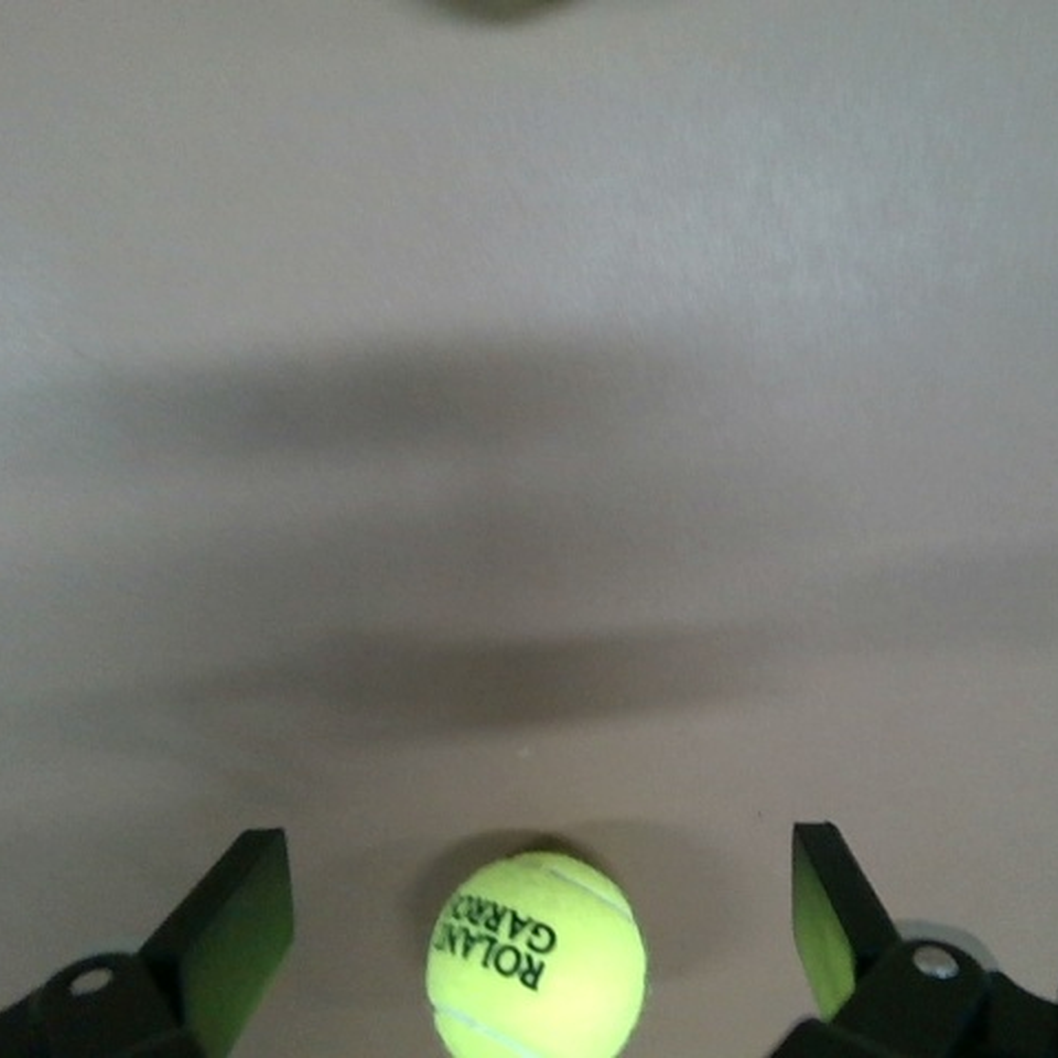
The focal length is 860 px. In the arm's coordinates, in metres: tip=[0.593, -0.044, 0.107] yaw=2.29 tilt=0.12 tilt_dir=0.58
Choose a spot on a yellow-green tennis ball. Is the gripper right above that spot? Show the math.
Yellow-green tennis ball: pixel (536, 959)
Spot straight below the gripper: (565, 636)
Offset right in the picture ≈ -0.008 m
Offset up in the picture ≈ -0.078 m
Picture right, in the arm's axes = (cos(yaw), sin(yaw)) = (cos(2.29), sin(2.29)) = (-0.659, 0.752)
Picture up, in the arm's axes = (-sin(yaw), cos(yaw)) = (-0.752, -0.659)
Move = offset right * picture right + offset up * picture up = -0.008 * (-0.659, 0.752) + (-0.078) * (-0.752, -0.659) = (0.064, 0.045) m
Target = tip + move = (0.593, -0.044) + (0.064, 0.045) = (0.657, 0.001) m
Length of the move = sqrt(0.064^2 + 0.045^2) = 0.078 m
Lined up (within 0.02 m)? 0.078 >= 0.02, so no
